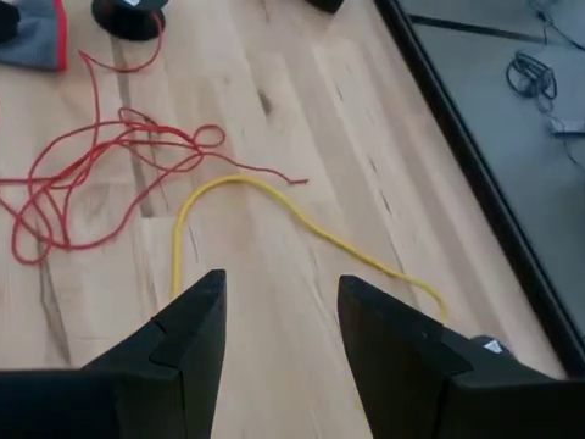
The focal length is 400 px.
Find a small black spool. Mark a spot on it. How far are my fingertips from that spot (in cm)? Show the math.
Where the fingertips would meet: pixel (286, 288), depth ≈ 10.9 cm
Small black spool: pixel (126, 24), depth ≈ 36.1 cm
Ahead = object depth − fingertip depth = 36.1 − 10.9 = 25.2 cm
Right of the fingertips ≈ -12.3 cm
Down from the fingertips ≈ -19.9 cm
Straight-line distance = √(ahead² + right² + down²) = √(25.2² + (-12.3)² + (-19.9)²) = 34.4 cm
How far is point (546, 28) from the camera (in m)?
2.61
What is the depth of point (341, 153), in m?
0.39
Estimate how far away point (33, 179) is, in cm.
27.5
